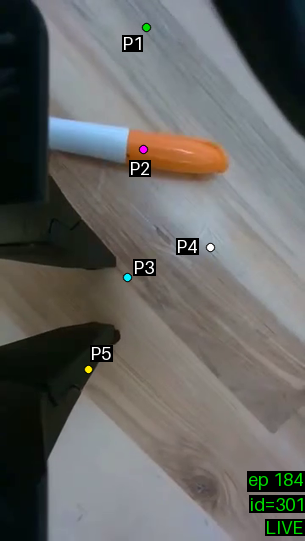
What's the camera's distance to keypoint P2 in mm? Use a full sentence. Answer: The range from the camera to keypoint P2 is 102 mm.
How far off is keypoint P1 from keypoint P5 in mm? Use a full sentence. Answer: The vector from keypoint P5 to keypoint P1 has a length of 130 mm.
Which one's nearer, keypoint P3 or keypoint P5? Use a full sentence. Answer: Comparing how far keypoint P3 and keypoint P5 are from the camera, the nearer is keypoint P5.
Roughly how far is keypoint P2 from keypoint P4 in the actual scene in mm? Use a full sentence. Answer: distance from keypoint P2 to keypoint P4 is roughly 46 mm
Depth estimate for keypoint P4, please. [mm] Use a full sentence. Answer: Relative to the camera, keypoint P4 sits at a depth of 112 mm.
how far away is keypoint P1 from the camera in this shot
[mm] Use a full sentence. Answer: The z-distance from the camera to keypoint P1 is 108 mm.
